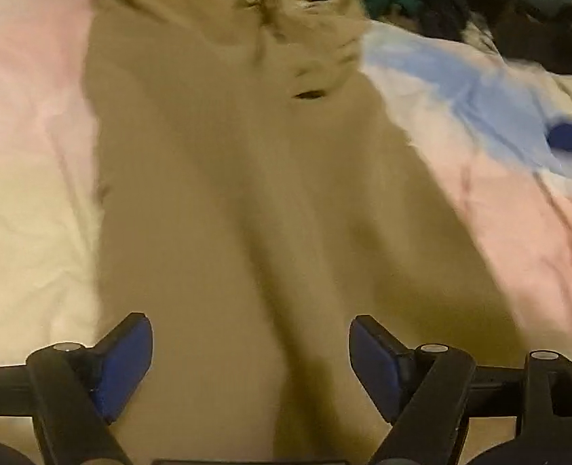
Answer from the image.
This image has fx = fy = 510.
the spot at pixel 207,300 depth value:
0.24 metres.
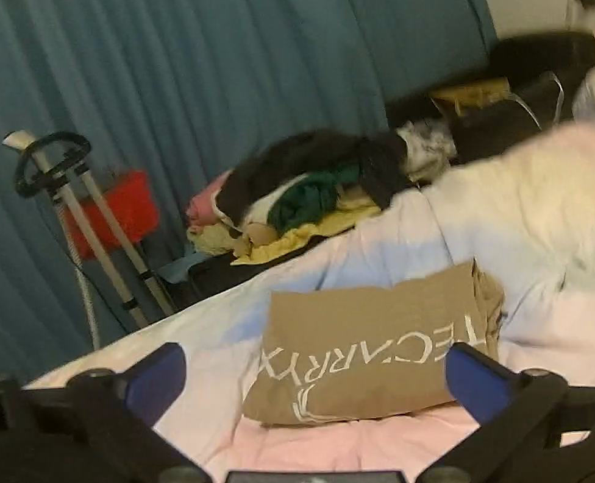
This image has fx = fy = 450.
the curtain near 125,46 depth value:
1.52 metres.
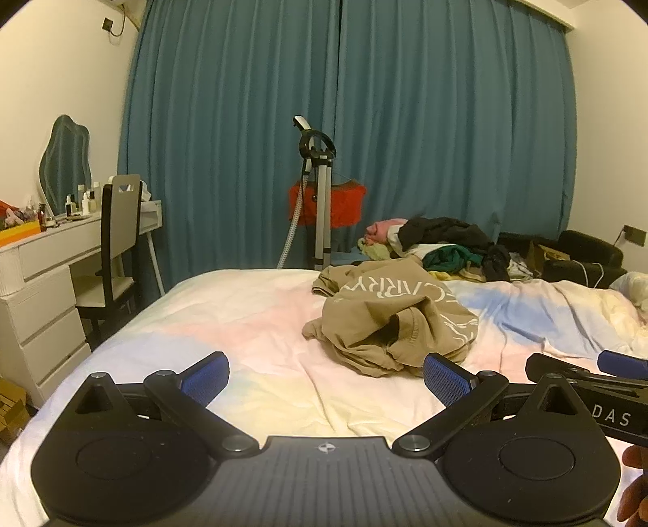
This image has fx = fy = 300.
the spot at pixel 415,149 depth value:
1.58 metres.
